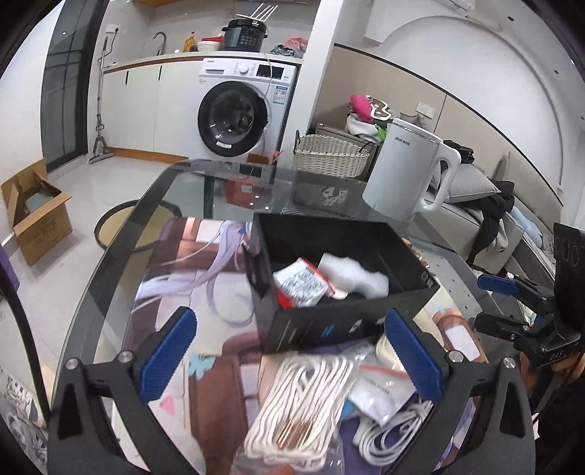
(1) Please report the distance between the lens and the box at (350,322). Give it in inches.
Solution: Approximately 7.1 in.
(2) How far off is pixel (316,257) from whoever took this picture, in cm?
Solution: Approximately 27.9 cm.
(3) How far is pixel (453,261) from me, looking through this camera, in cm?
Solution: Approximately 41.9 cm.
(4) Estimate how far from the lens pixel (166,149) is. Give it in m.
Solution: Approximately 1.453 m.
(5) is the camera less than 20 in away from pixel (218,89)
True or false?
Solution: False.
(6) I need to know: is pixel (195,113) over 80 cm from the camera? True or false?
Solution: True.
